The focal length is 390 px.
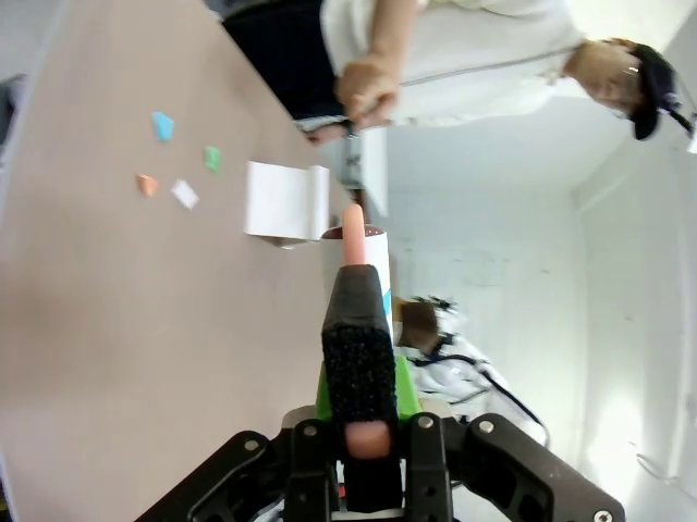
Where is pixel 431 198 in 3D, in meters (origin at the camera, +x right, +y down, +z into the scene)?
(0.868, -0.959, 4.398)

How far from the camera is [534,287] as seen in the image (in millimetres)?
3960

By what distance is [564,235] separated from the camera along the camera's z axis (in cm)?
383.8

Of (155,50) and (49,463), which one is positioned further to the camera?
(155,50)

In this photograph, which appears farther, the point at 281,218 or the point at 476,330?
the point at 476,330

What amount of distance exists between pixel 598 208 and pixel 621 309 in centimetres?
101.8

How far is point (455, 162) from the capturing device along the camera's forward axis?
11.722 feet

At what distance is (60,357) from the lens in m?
0.218

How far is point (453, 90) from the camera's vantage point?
2.514ft

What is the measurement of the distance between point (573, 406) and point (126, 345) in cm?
439.3

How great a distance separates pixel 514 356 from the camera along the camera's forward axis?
3991mm

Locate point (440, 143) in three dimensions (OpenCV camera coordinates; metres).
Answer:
(0.734, -1.211, 3.234)

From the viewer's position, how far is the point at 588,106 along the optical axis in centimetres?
217.5

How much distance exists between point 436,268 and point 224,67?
4.093 metres

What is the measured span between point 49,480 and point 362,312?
26.4 cm

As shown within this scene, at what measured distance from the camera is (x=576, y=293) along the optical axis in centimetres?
375.5

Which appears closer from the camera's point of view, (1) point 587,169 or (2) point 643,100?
(2) point 643,100
